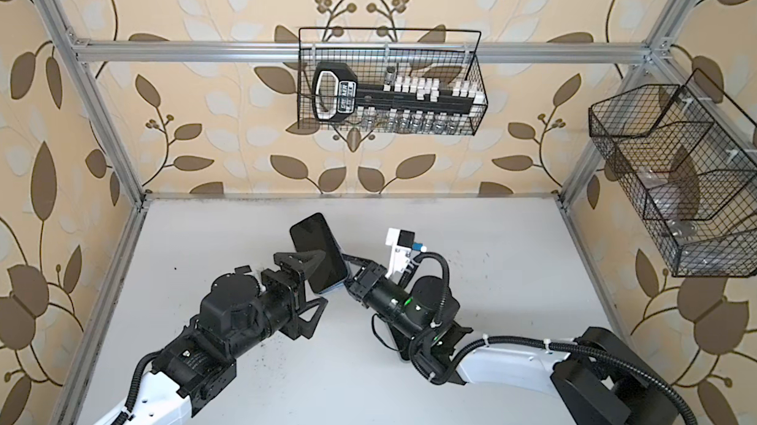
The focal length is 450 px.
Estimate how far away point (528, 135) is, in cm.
110.9
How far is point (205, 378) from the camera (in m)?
0.534
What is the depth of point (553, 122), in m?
1.080
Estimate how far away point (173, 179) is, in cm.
122.5
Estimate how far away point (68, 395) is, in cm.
94.1
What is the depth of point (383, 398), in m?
0.893
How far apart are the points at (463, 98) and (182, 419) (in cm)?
70.9
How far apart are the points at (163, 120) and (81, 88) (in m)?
0.180
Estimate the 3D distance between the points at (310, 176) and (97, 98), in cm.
53.6
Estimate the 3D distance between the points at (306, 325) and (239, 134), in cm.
59.8
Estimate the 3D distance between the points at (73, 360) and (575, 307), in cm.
111.9
